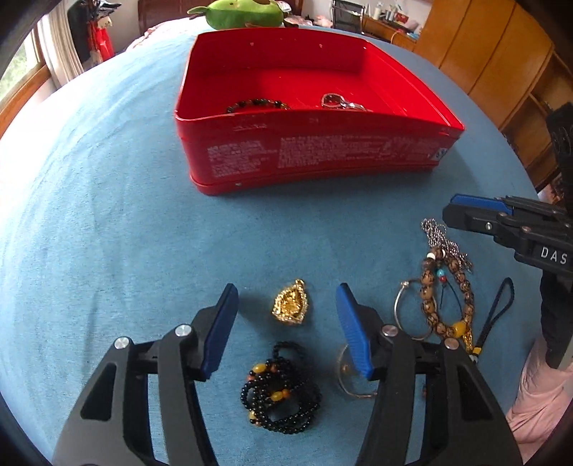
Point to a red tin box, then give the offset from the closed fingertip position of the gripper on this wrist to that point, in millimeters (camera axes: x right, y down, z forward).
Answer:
(315, 157), offset (20, -89, 15)

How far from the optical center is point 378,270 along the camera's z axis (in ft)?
0.484

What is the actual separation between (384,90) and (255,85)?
0.180m

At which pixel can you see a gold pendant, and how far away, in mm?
(290, 308), 128 mm

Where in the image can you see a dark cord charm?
[496, 315]

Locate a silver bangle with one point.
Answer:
(412, 308)

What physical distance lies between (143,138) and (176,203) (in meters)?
0.100

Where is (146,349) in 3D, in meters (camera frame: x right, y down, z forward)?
(-0.056, 0.045, 0.065)

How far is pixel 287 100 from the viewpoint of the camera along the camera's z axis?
0.216 meters

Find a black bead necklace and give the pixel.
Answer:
(281, 390)

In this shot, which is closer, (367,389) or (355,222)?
(367,389)

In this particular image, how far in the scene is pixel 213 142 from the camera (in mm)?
111

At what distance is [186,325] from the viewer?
0.074 m

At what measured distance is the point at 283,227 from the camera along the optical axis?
151 millimetres

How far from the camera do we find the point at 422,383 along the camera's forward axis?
0.115m

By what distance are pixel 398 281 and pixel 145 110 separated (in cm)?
31.5

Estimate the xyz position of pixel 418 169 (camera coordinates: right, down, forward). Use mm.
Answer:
(133, -68, 189)

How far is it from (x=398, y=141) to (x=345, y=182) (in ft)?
0.186

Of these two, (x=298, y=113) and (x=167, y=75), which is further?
(x=167, y=75)

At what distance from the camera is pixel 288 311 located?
12.7cm

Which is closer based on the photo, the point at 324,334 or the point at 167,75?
the point at 324,334

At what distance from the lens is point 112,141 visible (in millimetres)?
168
